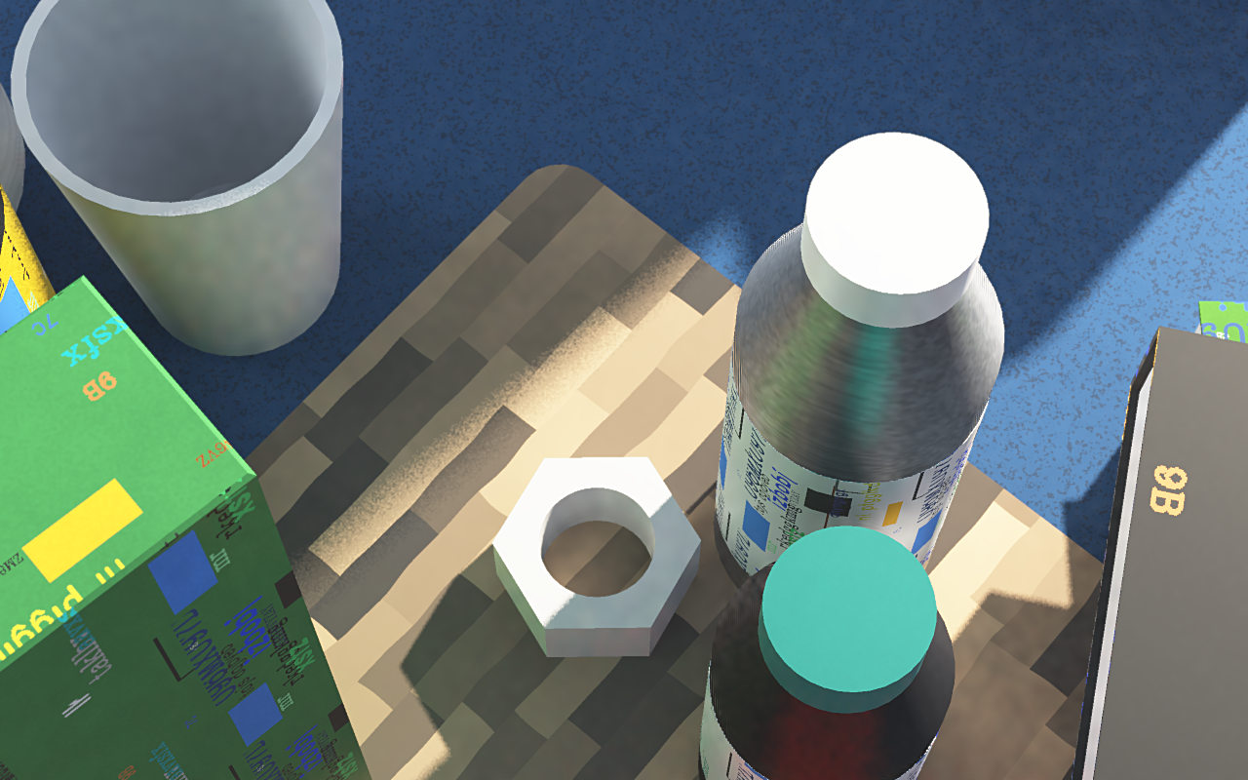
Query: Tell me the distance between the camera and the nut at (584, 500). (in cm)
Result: About 50.7 cm
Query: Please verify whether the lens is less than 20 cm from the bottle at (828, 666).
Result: No
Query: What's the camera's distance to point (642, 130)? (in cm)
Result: About 56.0 cm
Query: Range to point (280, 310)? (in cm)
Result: About 51.6 cm
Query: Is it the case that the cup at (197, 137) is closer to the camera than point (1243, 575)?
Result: No
